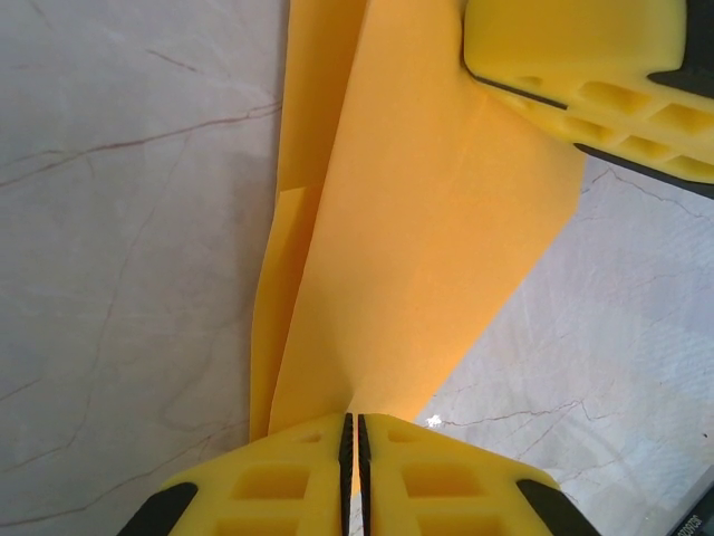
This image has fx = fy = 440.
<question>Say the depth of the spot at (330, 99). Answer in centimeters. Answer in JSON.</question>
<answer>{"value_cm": 7.7}</answer>
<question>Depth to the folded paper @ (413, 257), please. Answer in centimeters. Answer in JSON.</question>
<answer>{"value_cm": 9.7}</answer>
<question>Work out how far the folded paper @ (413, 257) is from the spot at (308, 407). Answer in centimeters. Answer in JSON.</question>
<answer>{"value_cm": 3.9}</answer>
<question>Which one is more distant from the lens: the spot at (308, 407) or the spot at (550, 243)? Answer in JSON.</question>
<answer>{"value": "spot at (550, 243)"}</answer>
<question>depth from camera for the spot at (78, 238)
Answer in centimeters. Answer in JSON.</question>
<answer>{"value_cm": 6.1}</answer>
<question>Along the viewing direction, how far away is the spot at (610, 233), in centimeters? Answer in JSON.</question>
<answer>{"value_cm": 14.8}</answer>
